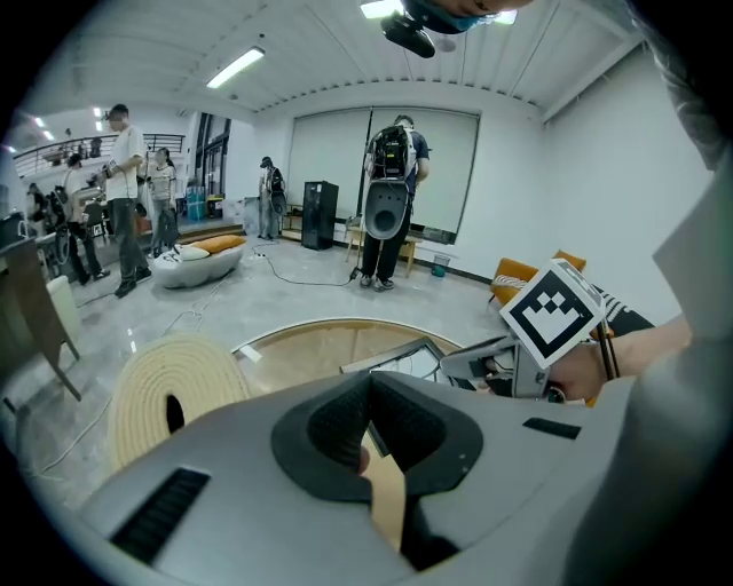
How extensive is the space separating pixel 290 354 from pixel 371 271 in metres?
1.429

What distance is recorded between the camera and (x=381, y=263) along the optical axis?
1598mm

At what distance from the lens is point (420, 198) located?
8.645 feet

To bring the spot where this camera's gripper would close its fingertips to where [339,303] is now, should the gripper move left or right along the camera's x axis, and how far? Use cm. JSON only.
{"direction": "left", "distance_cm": 24.0}

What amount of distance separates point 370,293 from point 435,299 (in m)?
0.701

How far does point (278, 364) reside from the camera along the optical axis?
30.2 centimetres

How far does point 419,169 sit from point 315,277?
55.82 inches

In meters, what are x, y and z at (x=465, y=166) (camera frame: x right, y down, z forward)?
(1.543, -1.987, 2.183)

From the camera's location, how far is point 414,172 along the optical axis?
3.902ft

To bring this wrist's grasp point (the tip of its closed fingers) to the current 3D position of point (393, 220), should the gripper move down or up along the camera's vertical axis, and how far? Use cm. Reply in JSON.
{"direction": "up", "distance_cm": 61.7}

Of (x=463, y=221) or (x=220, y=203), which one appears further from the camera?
(x=220, y=203)

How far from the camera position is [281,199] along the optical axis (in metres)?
2.878

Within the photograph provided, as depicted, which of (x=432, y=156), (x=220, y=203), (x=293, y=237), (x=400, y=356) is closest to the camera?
(x=400, y=356)

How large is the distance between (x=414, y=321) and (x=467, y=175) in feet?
8.426

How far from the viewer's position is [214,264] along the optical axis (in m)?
1.255

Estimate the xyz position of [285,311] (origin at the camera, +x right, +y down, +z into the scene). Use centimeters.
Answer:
(-59.5, 14.7, 118.4)

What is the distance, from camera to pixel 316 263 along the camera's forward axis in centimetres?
220.1

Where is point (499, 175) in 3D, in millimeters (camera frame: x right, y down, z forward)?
(2008, -1772, 1970)

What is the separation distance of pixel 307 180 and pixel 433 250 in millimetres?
2921

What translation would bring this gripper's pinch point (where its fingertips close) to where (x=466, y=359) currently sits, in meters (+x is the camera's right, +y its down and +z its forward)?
(0.110, 0.028, 0.073)

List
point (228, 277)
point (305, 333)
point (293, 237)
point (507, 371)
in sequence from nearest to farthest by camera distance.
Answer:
point (507, 371) < point (305, 333) < point (228, 277) < point (293, 237)

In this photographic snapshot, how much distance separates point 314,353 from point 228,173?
6.105 m

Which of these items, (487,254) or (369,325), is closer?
(369,325)

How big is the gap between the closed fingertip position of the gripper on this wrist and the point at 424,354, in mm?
171

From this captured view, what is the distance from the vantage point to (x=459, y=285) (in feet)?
7.481

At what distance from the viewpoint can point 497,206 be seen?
215.8cm

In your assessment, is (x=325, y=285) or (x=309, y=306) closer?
(x=309, y=306)
